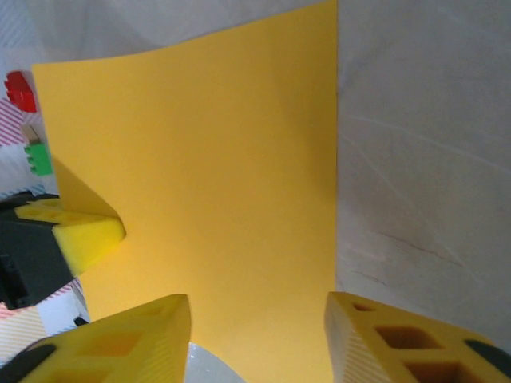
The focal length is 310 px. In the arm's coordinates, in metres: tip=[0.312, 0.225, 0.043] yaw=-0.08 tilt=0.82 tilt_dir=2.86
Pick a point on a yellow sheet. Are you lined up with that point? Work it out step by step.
Yellow sheet: pixel (203, 136)
Going straight down, the gripper lands at: (323, 267)
Offset right in the image ≈ -0.070 m
Offset up in the image ≈ 0.042 m
Image right, in the arm's axes = (cos(yaw), sin(yaw)) = (cos(-0.08), sin(-0.08)) = (0.997, -0.080)
Image up, in the arm's axes = (-sin(yaw), cos(yaw)) = (0.080, 0.997)
Move = offset right × image right + offset up × image up = -0.070 × (0.997, -0.080) + 0.042 × (0.080, 0.997) = (-0.066, 0.047) m
Goal = tip + move = (0.312, 0.225) + (-0.066, 0.047) = (0.246, 0.272) m
Distance to move = √((-0.066)² + 0.047²) = 0.081 m
Lined up (within 0.02 m)? 0.081 ≥ 0.02, so no
